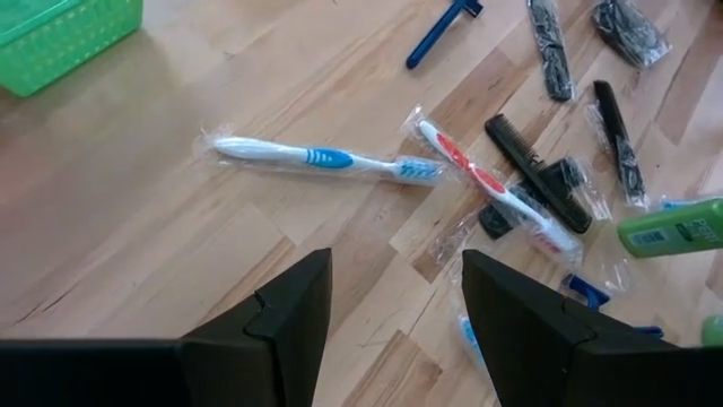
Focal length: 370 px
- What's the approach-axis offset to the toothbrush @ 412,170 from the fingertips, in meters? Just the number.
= 0.166
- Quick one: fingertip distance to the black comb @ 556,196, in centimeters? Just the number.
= 26.4
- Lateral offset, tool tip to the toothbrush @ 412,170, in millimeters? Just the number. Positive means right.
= 26
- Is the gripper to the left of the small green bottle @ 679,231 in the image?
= Yes
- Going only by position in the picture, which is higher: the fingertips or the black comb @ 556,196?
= The black comb @ 556,196
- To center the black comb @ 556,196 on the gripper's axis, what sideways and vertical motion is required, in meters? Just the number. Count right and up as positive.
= [0.158, -0.044]
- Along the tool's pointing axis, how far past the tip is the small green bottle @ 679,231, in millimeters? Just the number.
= 174
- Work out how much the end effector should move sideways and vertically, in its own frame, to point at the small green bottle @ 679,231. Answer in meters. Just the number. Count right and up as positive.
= [0.245, -0.063]
